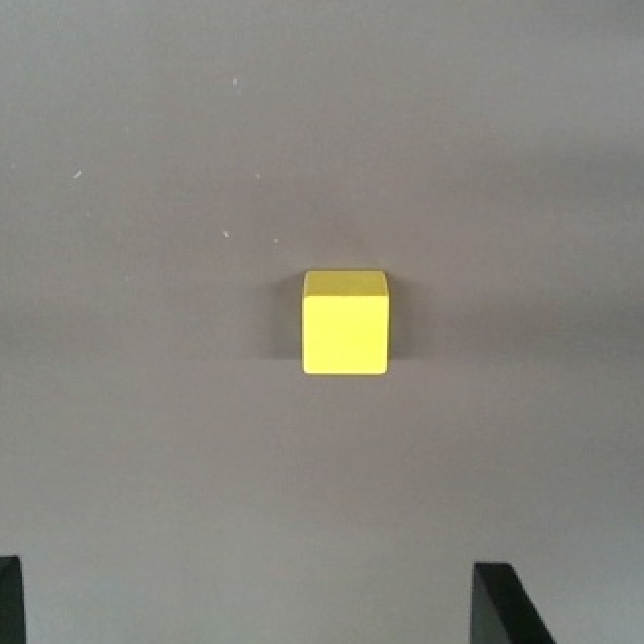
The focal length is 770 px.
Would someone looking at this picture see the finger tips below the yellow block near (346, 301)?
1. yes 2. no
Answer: 1
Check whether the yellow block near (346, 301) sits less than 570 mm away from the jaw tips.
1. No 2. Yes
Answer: 2
